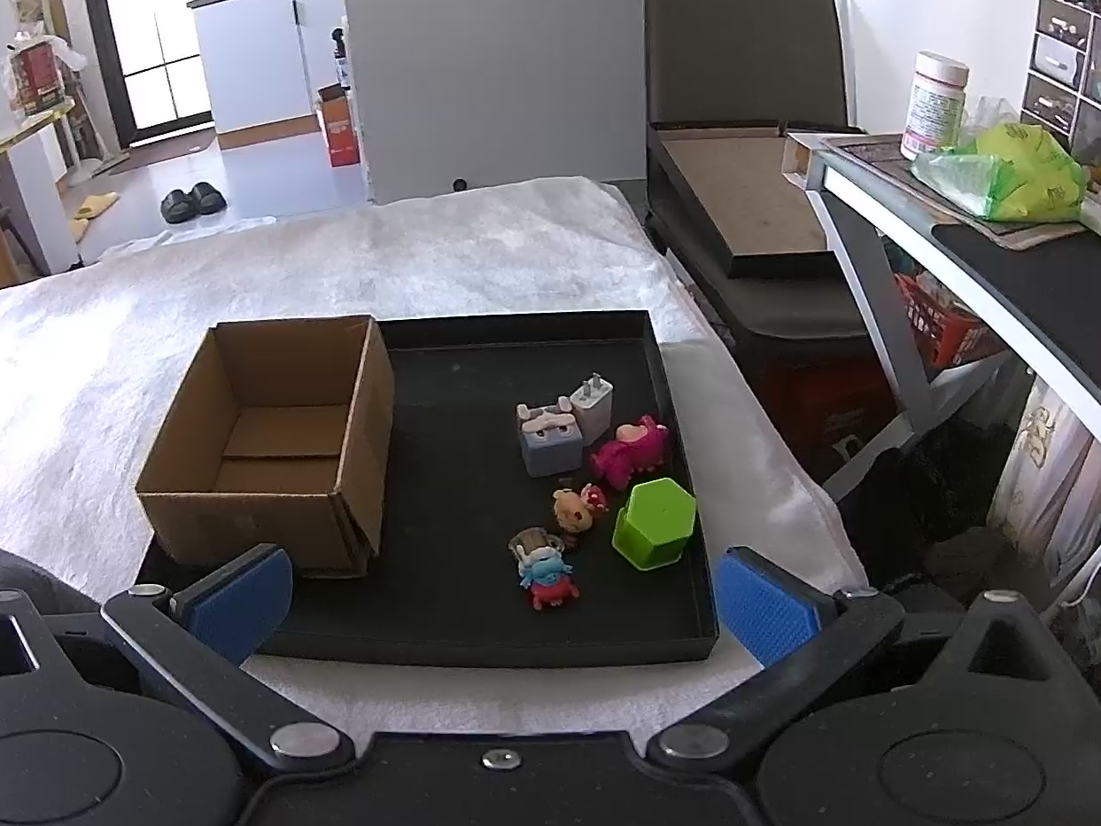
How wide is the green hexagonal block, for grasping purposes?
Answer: 48 mm
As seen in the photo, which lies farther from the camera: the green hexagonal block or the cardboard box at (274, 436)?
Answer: The cardboard box
